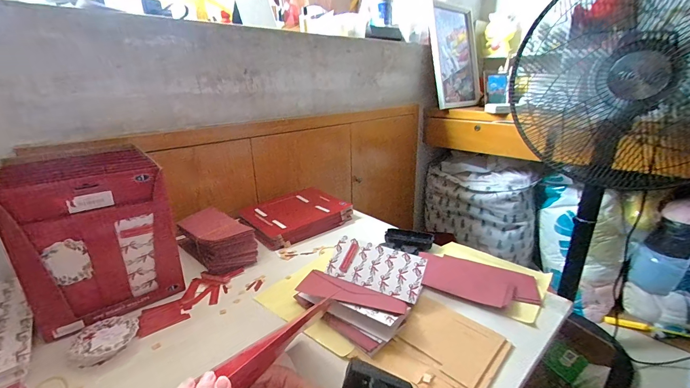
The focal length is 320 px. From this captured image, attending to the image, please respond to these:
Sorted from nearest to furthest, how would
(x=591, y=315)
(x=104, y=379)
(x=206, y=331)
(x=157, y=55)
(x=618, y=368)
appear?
(x=104, y=379) → (x=206, y=331) → (x=157, y=55) → (x=618, y=368) → (x=591, y=315)

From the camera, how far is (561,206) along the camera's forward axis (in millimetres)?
1294

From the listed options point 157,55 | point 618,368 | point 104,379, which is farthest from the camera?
point 618,368

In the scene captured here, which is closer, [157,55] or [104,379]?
[104,379]

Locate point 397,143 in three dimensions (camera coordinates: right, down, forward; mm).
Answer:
(242, -234, 1469)

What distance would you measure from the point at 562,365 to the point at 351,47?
107.4 centimetres

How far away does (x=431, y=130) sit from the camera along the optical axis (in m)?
1.514

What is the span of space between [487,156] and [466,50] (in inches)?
22.68

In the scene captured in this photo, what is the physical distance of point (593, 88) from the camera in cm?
74.8

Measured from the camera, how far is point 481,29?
1550mm

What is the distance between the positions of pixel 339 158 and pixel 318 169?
11.0cm

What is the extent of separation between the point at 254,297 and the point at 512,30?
164.3 centimetres

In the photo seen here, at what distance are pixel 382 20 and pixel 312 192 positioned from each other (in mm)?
820

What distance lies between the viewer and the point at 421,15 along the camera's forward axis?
1358 mm

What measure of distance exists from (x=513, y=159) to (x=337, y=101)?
2.533ft

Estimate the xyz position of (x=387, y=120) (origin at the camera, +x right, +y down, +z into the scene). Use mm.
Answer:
(184, -319, 1384)

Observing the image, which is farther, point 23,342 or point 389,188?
point 389,188

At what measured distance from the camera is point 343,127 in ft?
3.843

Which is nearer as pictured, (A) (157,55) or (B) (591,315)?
(A) (157,55)

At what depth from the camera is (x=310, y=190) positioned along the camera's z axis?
1.008 meters

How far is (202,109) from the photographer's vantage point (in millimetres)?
812

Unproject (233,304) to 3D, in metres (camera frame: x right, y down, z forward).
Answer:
(-0.197, 0.197, 0.564)

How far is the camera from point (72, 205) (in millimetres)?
467
